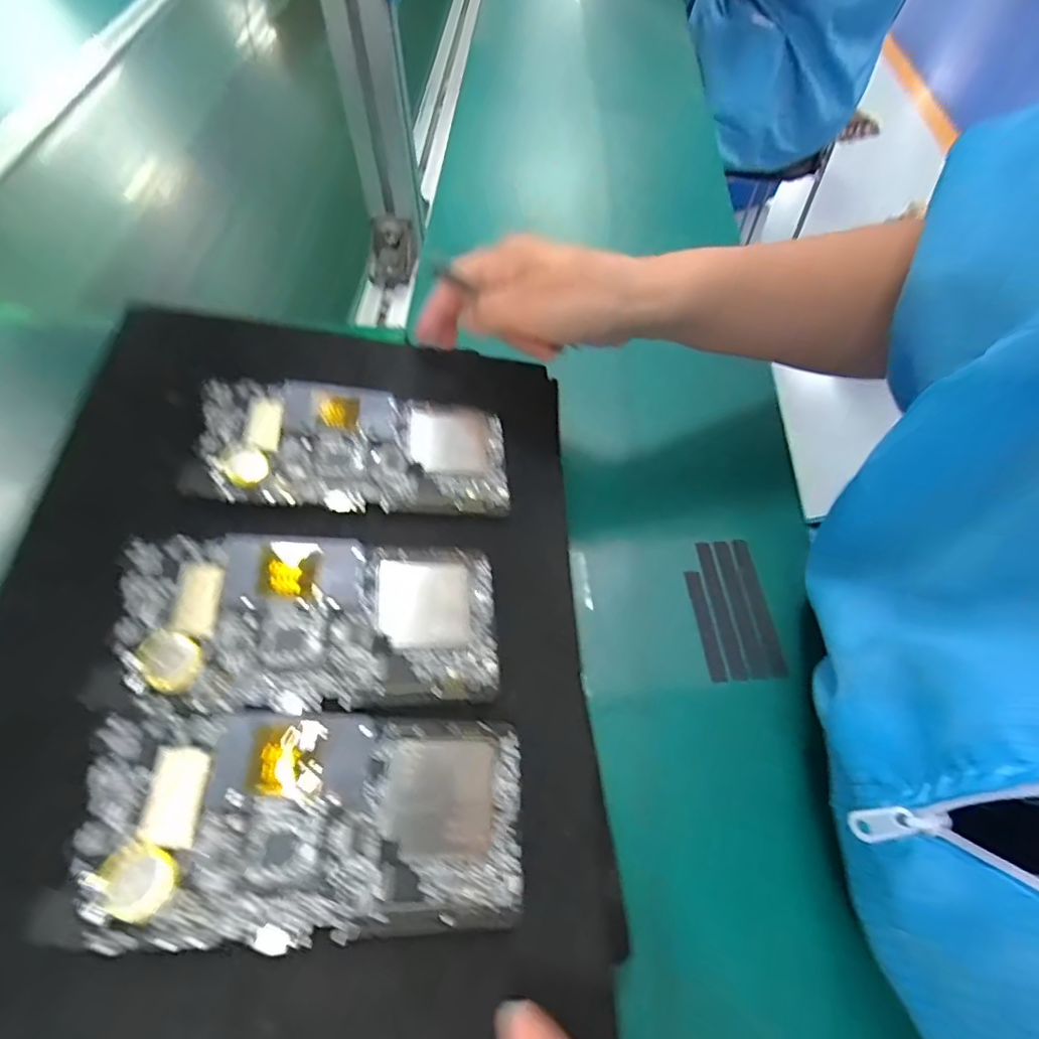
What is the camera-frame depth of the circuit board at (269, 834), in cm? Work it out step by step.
Edges: (74, 836), (519, 836)
Physical size across the line of sight ≈ 16.6 cm
Size in the image = 519 − 74 = 445 px
Focal length ≈ 570 px
Depth = focal length × physical size / size in the image = 570 × 16.6 / 445 = 21.3 cm
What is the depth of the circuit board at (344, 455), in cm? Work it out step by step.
Edges: (199, 434), (505, 466)
Physical size across the line of sight ≈ 16.2 cm
Size in the image = √((505 − 199)² + (466 − 434)²) = 308 px
Depth = focal length × physical size / size in the image = 570 × 16.2 / 308 = 30.0 cm
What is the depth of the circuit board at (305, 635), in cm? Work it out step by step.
Edges: (113, 626), (495, 635)
Physical size across the line of sight ≈ 16.7 cm
Size in the image = √((495 − 113)² + (635 − 626)²) = 382 px
Depth = focal length × physical size / size in the image = 570 × 16.7 / 382 = 24.9 cm
